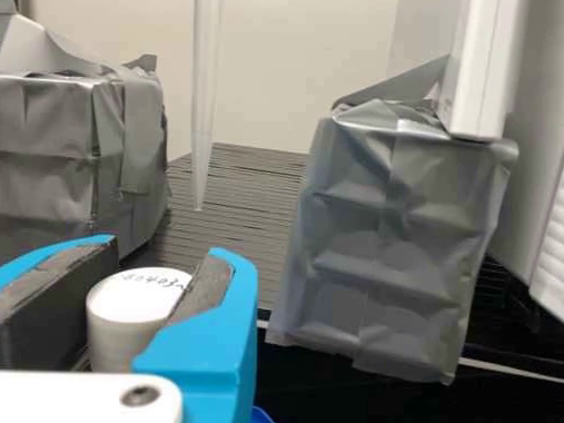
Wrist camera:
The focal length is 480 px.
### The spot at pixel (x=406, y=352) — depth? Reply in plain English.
About 0.237 m.

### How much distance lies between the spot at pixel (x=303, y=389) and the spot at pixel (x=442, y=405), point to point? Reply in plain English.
Roughly 0.083 m.

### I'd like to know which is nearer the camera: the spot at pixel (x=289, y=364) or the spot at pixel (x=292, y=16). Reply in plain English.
That's the spot at pixel (x=289, y=364).

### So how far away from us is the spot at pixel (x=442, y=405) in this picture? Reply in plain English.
Looks like 0.282 m.

